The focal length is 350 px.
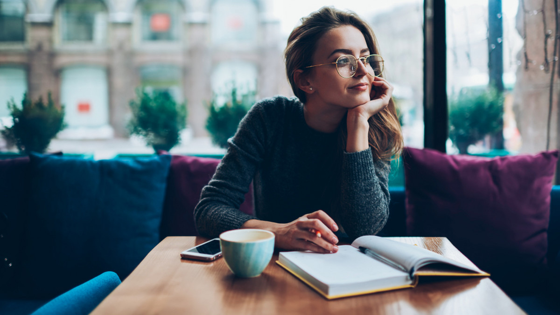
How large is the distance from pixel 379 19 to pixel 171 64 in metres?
1.89

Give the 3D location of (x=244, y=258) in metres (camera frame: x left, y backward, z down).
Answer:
(0.07, -0.65, 0.19)

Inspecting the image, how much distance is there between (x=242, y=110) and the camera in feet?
8.04

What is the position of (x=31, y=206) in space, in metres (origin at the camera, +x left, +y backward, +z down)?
(1.05, -1.47, 0.21)

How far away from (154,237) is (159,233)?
51mm

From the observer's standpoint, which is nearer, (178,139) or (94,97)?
(178,139)

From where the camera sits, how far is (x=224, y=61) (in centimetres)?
315

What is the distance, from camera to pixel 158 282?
671mm

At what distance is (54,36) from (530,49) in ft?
12.4

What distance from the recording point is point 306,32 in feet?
4.09

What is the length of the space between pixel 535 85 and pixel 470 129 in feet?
1.44

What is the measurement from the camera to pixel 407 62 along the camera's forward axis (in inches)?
102

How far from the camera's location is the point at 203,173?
164 centimetres

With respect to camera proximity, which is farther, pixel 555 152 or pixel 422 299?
pixel 555 152

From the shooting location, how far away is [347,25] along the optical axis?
1229 millimetres

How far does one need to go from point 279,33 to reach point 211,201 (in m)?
2.14

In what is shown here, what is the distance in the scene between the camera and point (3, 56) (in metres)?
3.02

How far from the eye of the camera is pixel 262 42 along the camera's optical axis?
305 cm

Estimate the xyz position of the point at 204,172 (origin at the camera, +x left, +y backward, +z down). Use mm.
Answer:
(358, -1639, 72)

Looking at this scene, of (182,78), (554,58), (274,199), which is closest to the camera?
(274,199)

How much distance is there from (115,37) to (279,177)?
2723 mm

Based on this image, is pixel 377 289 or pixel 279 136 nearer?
pixel 377 289

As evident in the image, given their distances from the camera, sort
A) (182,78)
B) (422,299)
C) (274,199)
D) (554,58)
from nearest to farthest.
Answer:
(422,299) < (274,199) < (554,58) < (182,78)
